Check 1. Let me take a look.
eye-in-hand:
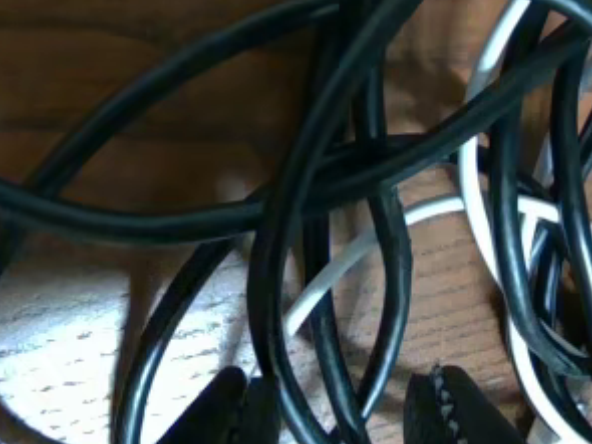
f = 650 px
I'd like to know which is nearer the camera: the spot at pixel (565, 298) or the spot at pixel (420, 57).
the spot at pixel (420, 57)
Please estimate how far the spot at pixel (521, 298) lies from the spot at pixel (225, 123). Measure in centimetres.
~6.3 cm
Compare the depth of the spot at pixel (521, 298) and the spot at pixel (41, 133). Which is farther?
the spot at pixel (521, 298)
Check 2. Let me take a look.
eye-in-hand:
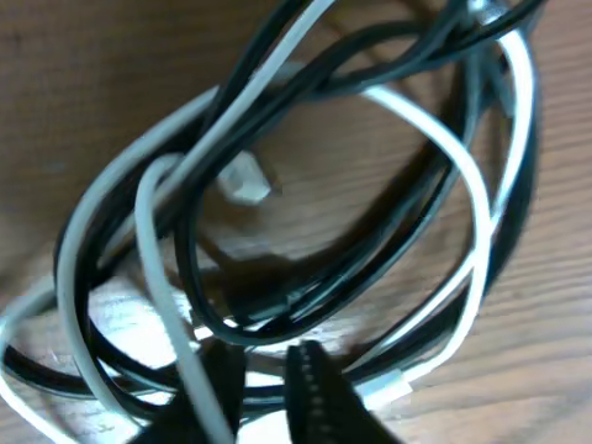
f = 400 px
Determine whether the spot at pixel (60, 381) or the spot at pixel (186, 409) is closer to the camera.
the spot at pixel (186, 409)
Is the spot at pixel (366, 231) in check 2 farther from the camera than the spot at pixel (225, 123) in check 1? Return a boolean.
true
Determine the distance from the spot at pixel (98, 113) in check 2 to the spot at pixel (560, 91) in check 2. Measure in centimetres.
~15.8 cm
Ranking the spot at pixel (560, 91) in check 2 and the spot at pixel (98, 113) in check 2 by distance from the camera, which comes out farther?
the spot at pixel (560, 91) in check 2
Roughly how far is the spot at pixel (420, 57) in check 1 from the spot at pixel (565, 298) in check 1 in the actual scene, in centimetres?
~6.6 cm
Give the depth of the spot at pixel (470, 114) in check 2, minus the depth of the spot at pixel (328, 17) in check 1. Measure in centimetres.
3.6 cm
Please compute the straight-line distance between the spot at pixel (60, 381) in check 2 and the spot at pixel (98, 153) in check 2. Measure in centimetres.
~7.4 cm
